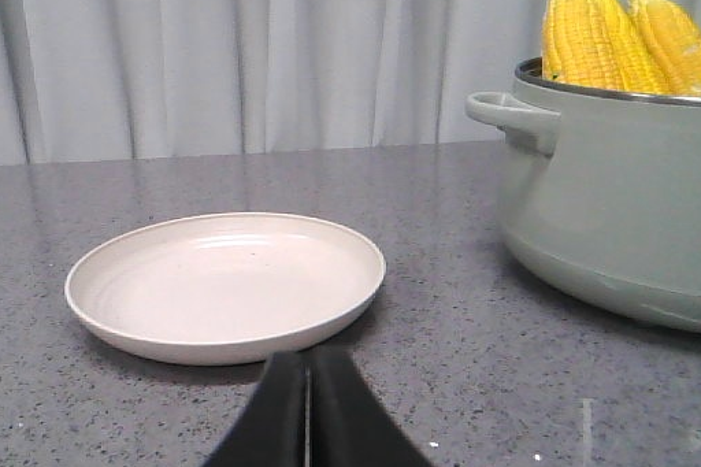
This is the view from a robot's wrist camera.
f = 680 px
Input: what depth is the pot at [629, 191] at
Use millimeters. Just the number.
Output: 359
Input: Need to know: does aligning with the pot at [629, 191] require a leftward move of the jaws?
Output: no
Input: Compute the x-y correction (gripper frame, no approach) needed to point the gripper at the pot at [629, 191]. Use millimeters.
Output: 174 right; 43 down
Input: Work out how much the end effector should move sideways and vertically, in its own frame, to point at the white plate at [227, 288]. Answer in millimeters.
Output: 46 left; 132 down
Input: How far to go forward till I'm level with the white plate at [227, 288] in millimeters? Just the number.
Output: 302
